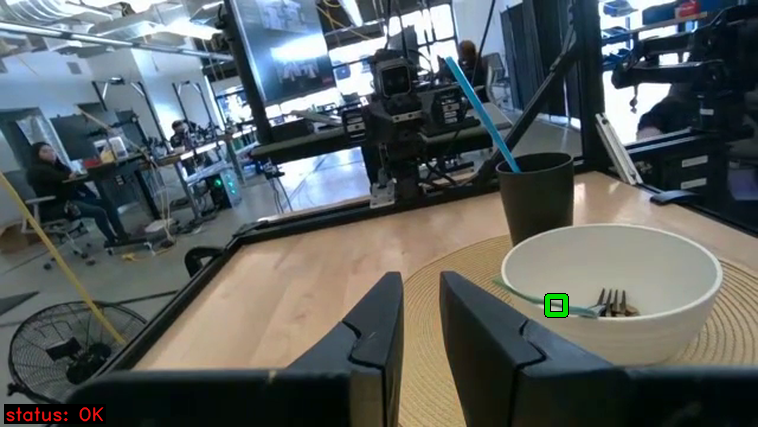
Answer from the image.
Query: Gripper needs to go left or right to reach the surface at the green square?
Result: right
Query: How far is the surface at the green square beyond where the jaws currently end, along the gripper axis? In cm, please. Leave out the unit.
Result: 14.6
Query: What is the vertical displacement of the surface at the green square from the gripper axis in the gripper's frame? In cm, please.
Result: 10.1 down
